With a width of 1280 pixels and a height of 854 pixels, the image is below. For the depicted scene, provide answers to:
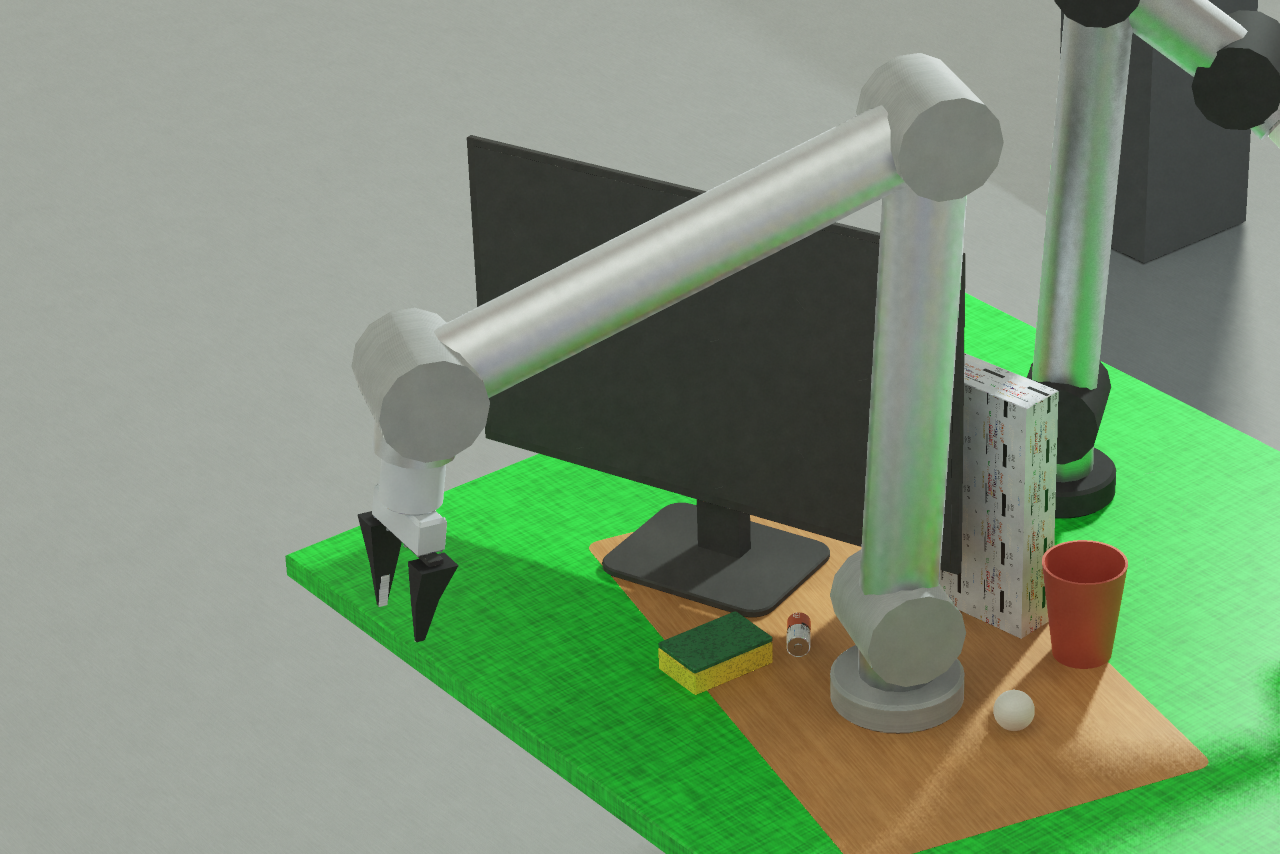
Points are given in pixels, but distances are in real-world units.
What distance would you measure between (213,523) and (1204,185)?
1.849 m

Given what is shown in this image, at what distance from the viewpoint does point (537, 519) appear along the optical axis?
4.066 meters

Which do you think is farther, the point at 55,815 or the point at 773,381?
the point at 55,815

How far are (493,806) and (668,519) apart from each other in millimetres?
803

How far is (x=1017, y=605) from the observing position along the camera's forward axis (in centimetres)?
379.1

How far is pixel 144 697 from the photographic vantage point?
4.953 meters

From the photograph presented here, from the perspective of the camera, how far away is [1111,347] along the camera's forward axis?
5772 mm

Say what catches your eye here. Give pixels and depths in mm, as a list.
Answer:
- ball (1014, 710): 3628 mm
- cup (1083, 600): 3698 mm

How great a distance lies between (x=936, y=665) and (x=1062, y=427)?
454 mm

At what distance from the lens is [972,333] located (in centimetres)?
443.3

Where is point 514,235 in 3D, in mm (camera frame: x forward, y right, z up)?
(3915, -140, 213)

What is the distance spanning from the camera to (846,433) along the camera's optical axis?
12.393 feet

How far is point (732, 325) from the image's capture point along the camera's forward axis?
379.9 cm

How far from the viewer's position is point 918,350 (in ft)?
11.395

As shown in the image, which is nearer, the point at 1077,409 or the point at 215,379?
the point at 1077,409

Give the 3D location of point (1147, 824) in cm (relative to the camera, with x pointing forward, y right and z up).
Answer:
(350.3, 50.6, -39.6)

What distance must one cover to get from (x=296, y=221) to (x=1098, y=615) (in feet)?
9.397

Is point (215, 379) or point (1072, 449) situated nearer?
point (1072, 449)
